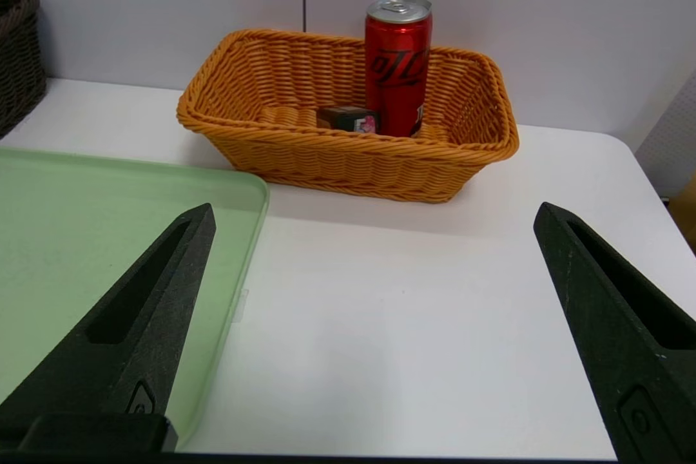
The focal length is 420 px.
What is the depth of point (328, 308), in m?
0.328
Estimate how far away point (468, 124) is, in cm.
44.3
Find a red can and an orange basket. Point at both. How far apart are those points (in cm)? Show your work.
Red can: at (398, 20), depth ≈ 32.8 cm
Orange basket: at (274, 75), depth ≈ 48.6 cm
Offset across the image ≈ 12.3 cm
Depth offset = 48.6 - 32.8 = 15.8 cm
Straight-line distance = sqrt(offset across the image^2 + depth offset^2) = sqrt(12.3^2 + 15.8^2) = 20.0 cm
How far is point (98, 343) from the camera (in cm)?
7.4
